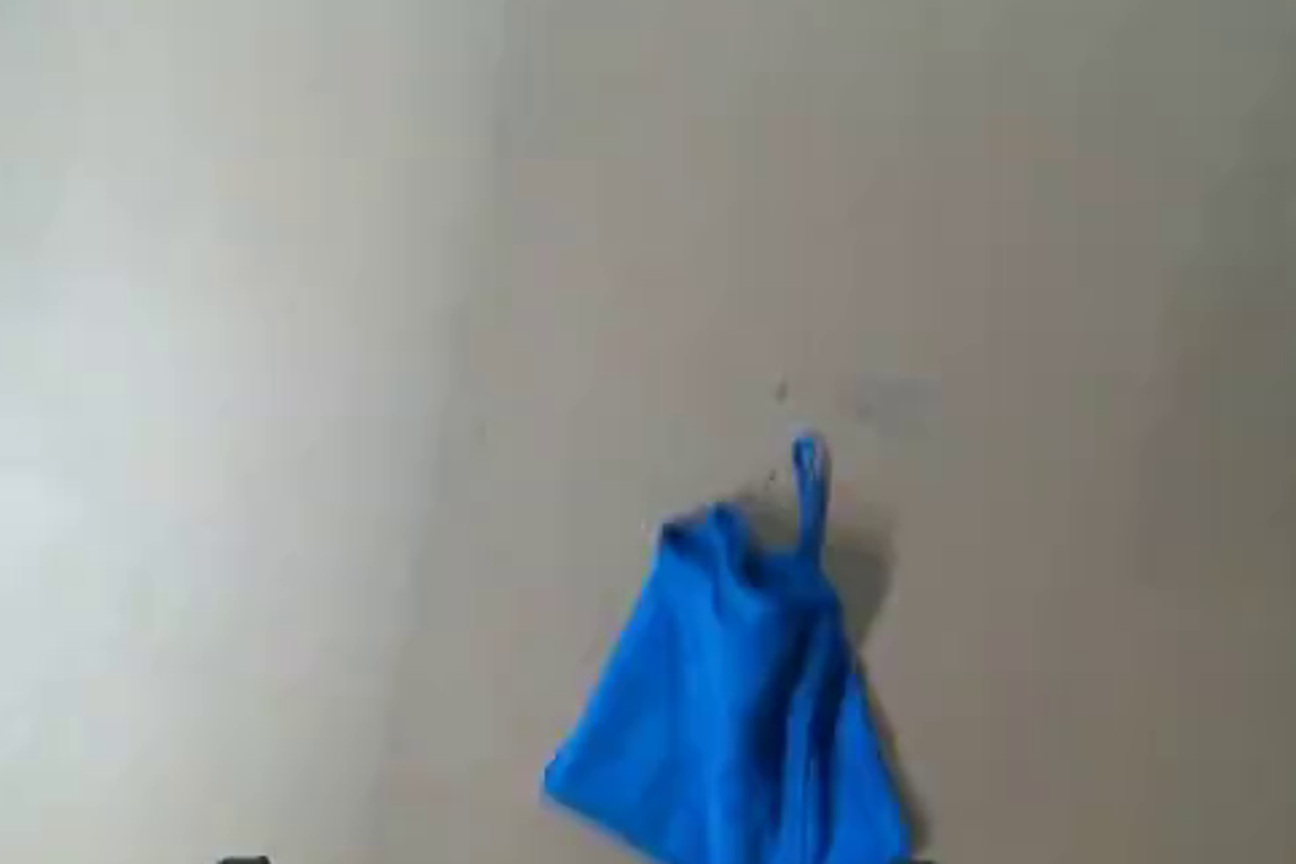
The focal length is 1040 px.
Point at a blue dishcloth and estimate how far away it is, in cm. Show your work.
Position in the image: (723, 749)
Edges: (579, 719), (854, 658)
Apparent size = sqrt((854 - 579)^2 + (719 - 658)^2) = 282 px
Real size ≈ 11.5 cm
Depth = focal length * real size / apparent size = 1040 * 11.5 / 282 = 42.4 cm
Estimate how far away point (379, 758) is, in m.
0.44
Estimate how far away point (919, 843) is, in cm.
44.2
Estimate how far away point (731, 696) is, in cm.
42.0
